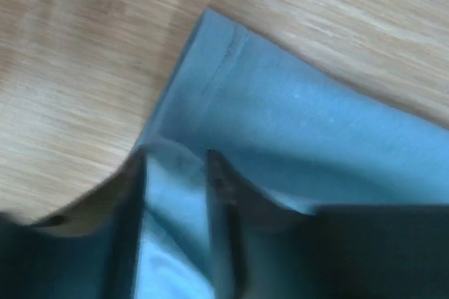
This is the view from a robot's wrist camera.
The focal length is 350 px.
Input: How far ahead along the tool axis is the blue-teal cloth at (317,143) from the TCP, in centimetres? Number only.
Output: 2.8
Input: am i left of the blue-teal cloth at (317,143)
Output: Yes
